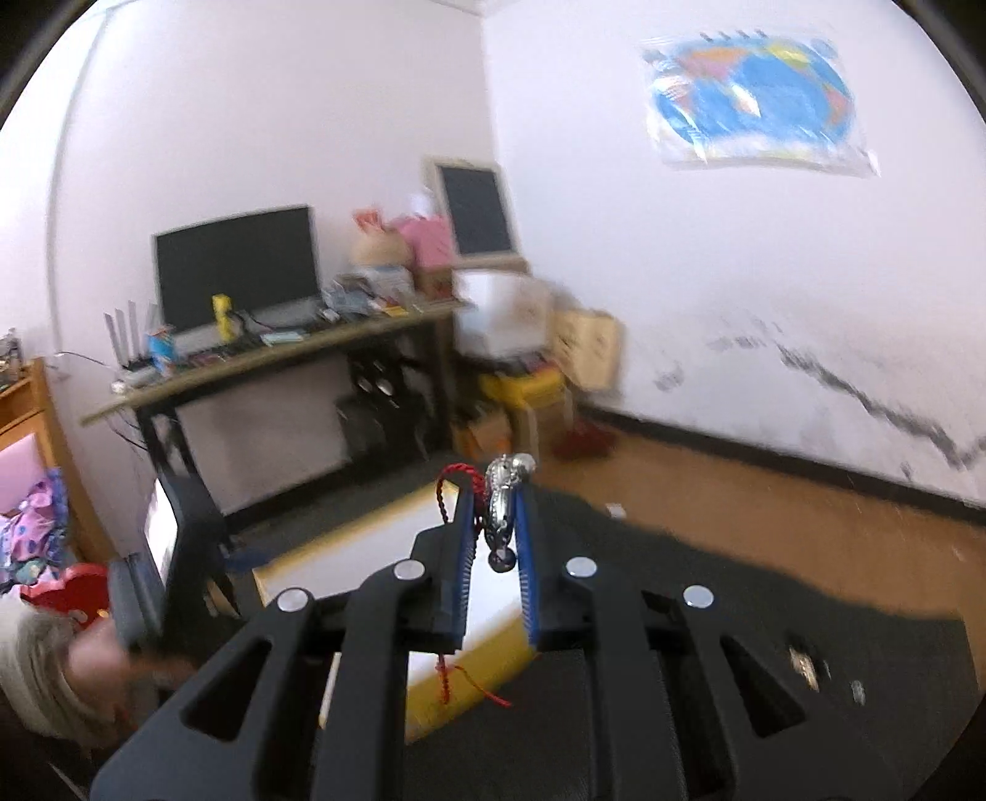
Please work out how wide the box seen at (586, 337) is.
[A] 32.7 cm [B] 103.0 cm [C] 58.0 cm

[A]

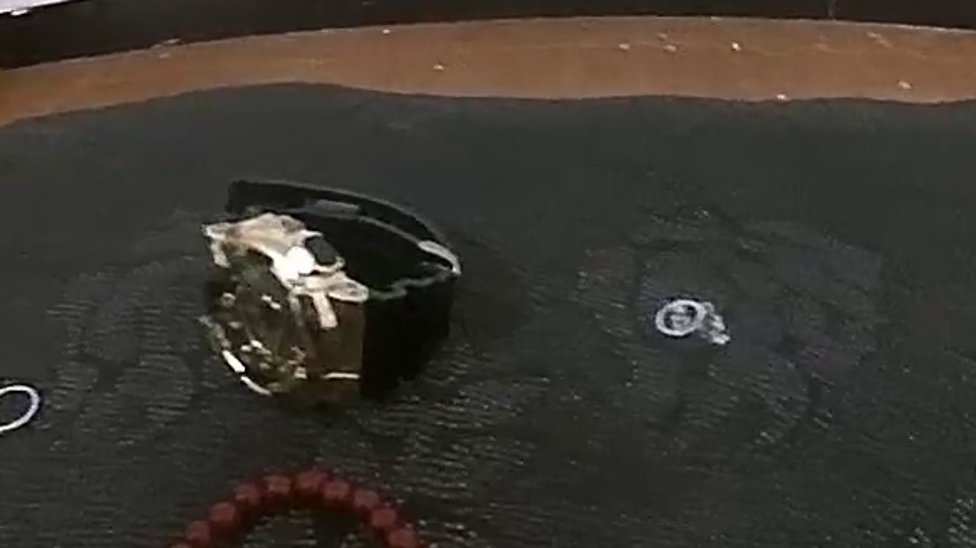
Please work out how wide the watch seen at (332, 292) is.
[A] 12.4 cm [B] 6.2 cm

[B]

